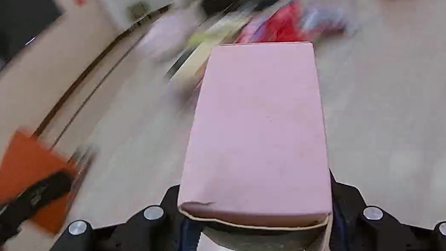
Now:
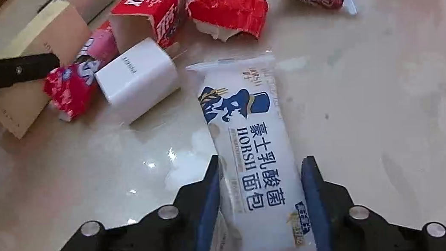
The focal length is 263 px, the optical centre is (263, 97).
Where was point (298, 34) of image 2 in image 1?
[328, 48]
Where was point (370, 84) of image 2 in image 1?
[366, 58]
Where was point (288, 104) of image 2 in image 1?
[328, 76]
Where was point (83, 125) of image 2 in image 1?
hidden
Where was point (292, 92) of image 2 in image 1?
[329, 71]
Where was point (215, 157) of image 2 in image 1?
hidden
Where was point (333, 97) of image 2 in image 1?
[348, 68]
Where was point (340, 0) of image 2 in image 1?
[346, 25]
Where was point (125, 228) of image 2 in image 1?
on the gripper
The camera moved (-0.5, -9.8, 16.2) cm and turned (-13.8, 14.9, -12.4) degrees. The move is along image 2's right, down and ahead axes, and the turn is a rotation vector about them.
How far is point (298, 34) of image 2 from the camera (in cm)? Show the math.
Match in image 1: (328, 48)
Lens distortion: small
With the camera's turn undone = (328, 48) rotated by (13.8, -14.9, 12.4) degrees = (277, -10)
Disparity in y = -10 - 34 = -44 px
Pixels from centre = -10 - 97 = -107 px
Depth = (focal length × move down - pixels from centre × move ahead) / disparity = (263 × (-9.8) - (-107) × 16.2) / (-44) = (-2577.4 - (-1733.4)) / (-44) = -844 / (-44) = 19.2 cm
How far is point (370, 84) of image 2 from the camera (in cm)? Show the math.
Match in image 1: (366, 58)
Lens distortion: too large to triangulate
Depth ≈ 16.2 cm
